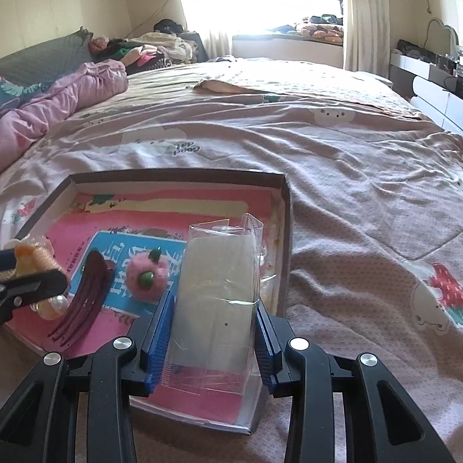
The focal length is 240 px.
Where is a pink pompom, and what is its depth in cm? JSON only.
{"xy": [142, 265], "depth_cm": 17.7}
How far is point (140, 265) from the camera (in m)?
0.177
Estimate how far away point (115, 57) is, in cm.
144.7
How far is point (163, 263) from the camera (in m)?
0.188
